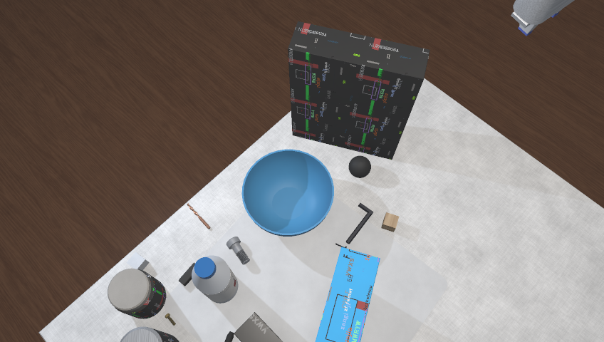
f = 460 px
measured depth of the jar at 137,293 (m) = 0.722
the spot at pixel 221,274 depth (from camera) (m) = 0.706
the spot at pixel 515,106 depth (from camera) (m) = 1.928
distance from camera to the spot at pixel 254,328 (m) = 0.629
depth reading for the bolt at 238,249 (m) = 0.828
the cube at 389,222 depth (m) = 0.843
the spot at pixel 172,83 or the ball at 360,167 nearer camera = ball at 360,167
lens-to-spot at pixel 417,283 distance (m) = 0.821
